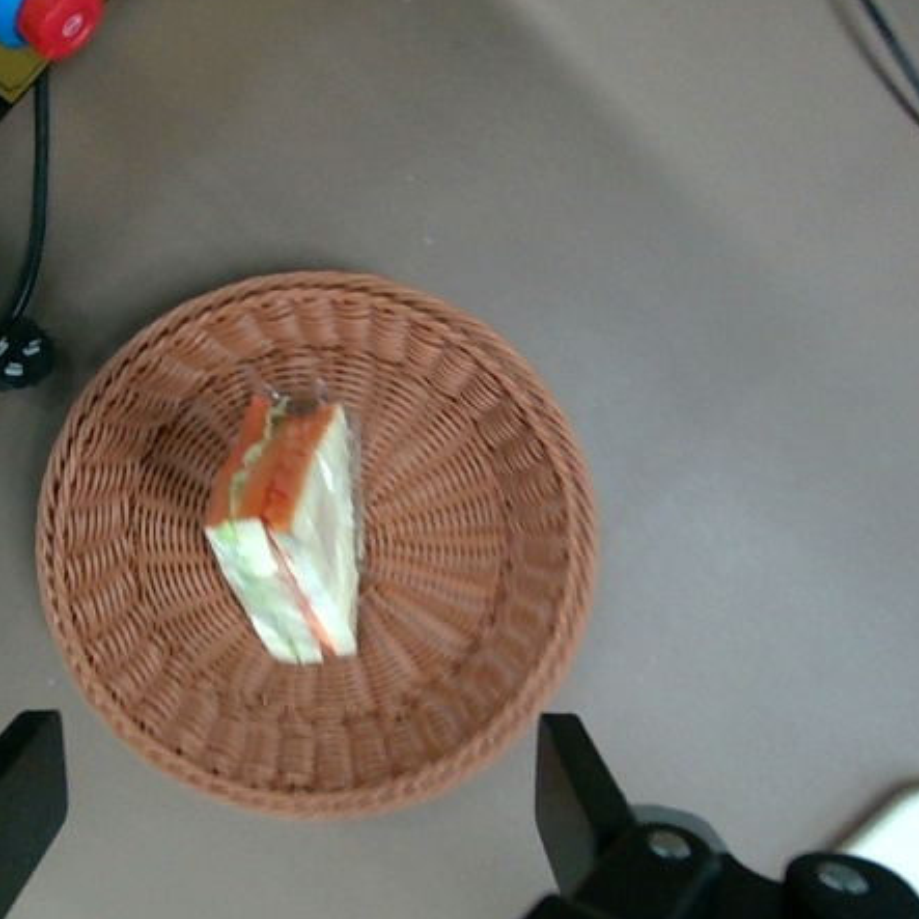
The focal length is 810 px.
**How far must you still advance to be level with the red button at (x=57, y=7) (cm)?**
23.3 centimetres

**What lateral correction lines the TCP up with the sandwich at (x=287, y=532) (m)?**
left 0.020 metres

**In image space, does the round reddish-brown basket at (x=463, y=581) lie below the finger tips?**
no

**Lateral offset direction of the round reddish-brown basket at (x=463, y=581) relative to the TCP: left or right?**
right

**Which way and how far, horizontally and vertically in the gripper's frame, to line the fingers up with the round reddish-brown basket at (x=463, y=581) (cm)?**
right 7.0 centimetres, down 6.3 centimetres

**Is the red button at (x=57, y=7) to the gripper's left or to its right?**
left

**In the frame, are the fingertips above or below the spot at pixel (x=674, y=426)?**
below

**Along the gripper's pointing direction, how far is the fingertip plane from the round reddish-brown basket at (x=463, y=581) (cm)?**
29.4 centimetres

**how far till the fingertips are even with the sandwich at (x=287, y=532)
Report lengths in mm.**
179 millimetres

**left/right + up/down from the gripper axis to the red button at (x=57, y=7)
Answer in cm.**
left 12.4 centimetres, up 22.2 centimetres

